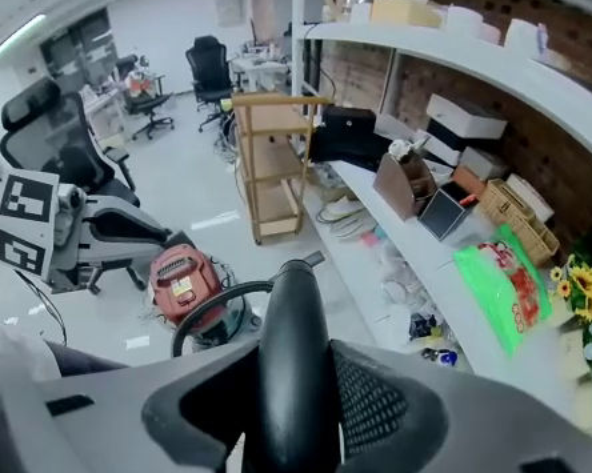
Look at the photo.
**what is distance between the point at (214, 328) and the point at (191, 136)
Measure in centimetres. Number only.**
246.3

**what is distance between the point at (364, 275) and the point at (214, 340)
Measure in centimetres. Number only.**
66.5

**what is distance between the point at (215, 251) and the point at (175, 197)
Measure in centimetres. Number only.**
69.9

